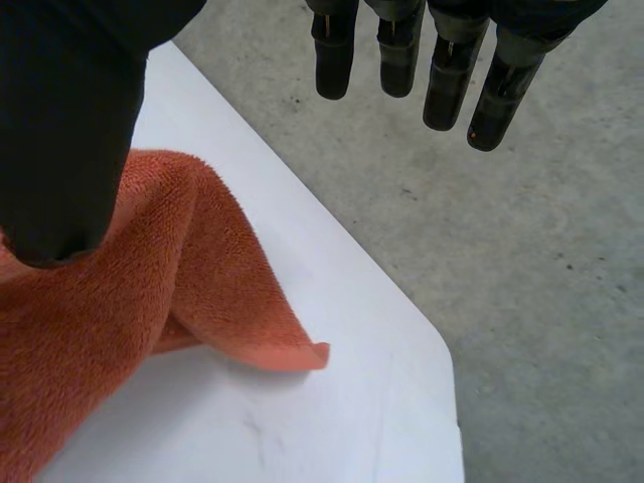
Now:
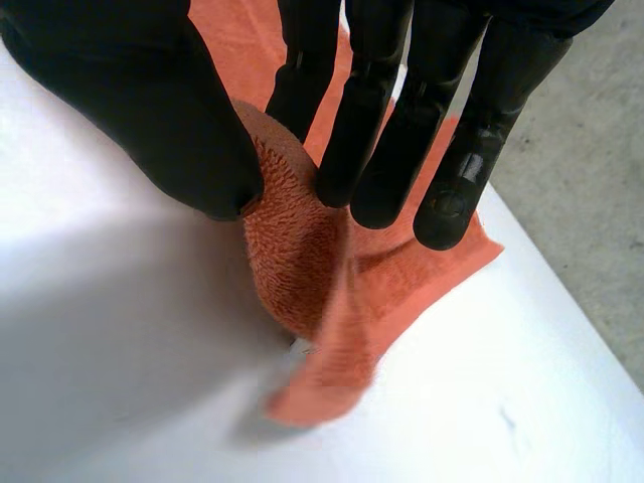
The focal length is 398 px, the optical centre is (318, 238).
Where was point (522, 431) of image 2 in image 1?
[274, 429]
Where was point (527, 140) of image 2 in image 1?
[297, 100]
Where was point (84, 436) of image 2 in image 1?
out of view
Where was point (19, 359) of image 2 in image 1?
out of view
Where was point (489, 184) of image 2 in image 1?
[271, 150]
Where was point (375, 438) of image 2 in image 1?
out of view
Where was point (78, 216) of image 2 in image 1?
out of view
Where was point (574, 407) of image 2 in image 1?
[349, 369]
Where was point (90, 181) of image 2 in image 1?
out of view
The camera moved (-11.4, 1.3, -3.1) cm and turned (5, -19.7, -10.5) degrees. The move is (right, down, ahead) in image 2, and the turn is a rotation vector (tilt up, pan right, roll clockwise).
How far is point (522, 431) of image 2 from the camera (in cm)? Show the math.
Same point in image 1: (274, 429)
Lens distortion: small
With the camera's turn undone = (274, 429) rotated by (-5, 19.7, 10.5) degrees = (373, 476)
Shift in x = 373 − 522 = -149 px
Pixels from centre = 373 − 318 = 55 px
Depth = (focal length × move right − pixels from centre × move ahead) / shift = (398 × (-11.4) − 55 × (-3.1)) / (-149) = (-4537.2 − (-170.5)) / (-149) = -4366.7 / (-149) = 29.3 cm
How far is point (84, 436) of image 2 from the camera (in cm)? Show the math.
Same point in image 1: out of view, so can't triangulate
Depth ≈ 12.9 cm
